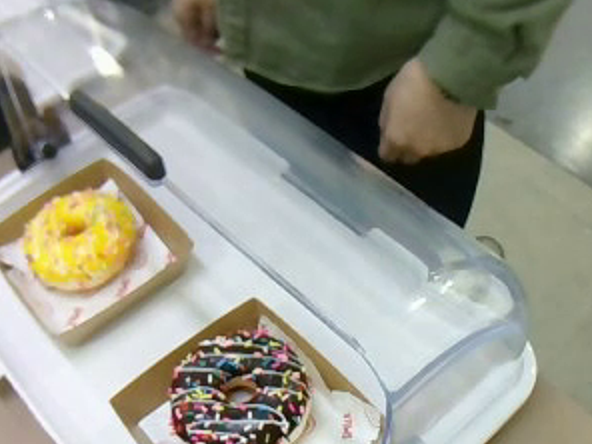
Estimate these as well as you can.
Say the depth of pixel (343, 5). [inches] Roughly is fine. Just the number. 27
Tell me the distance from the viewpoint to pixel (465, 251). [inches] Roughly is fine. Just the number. 15
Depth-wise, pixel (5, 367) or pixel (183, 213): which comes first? pixel (5, 367)
